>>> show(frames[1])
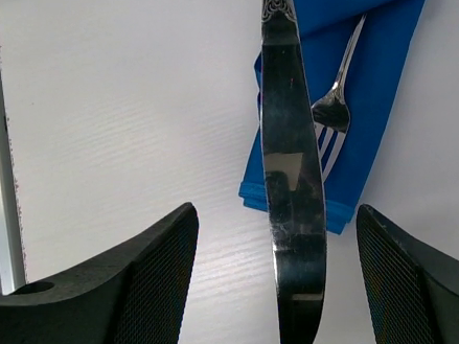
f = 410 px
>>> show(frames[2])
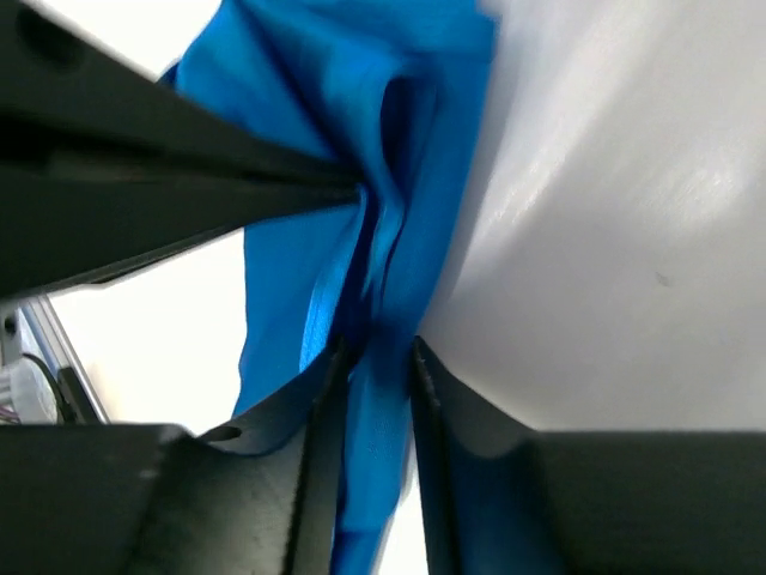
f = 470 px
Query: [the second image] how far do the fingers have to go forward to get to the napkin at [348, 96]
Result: roughly 0.027 meters
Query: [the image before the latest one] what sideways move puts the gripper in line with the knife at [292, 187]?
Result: right by 0.006 meters
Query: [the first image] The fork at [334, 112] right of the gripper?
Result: yep
